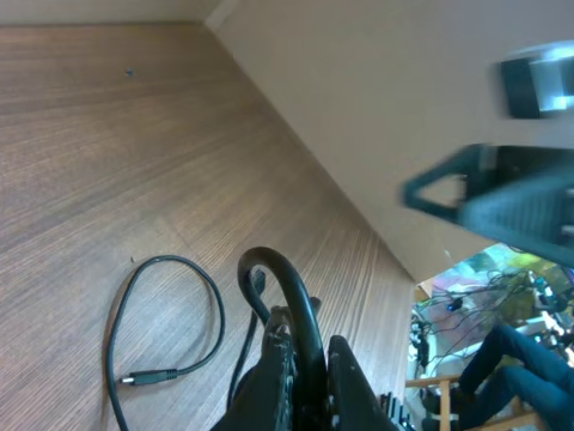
Question: In this picture, how far from the camera is pixel column 353, row 253? Give it in centimeters. Digits only.
Answer: 80.2

Question: How far does the camera sit from pixel column 136, row 240? Give it in centimeters. Digits only.
Answer: 45.6

Question: Tell me how far into the scene pixel column 239, row 72 sits, measured from the camera. Give it in centimeters. Digits only.
Answer: 85.7

Question: How much is the distance from pixel column 353, row 253 to pixel column 303, row 314? Give it in centimeters. Digits only.
Answer: 72.3

Question: How much distance lies between pixel column 136, row 240 and pixel column 361, row 210, point to point? Give it in centimeters. Digits only.
Answer: 59.0

Question: How far away does pixel column 41, row 208 sit from the point where this was shot? Give it in centimeters. Digits only.
Answer: 39.9

Question: Taking 13cm as the threshold, is pixel column 303, row 314 beyond it from the camera? Reply YES or NO.
Answer: NO

Question: Estimate how far from the lens pixel column 401, row 350 is. Give it in centimeters. Digits only.
Answer: 74.2

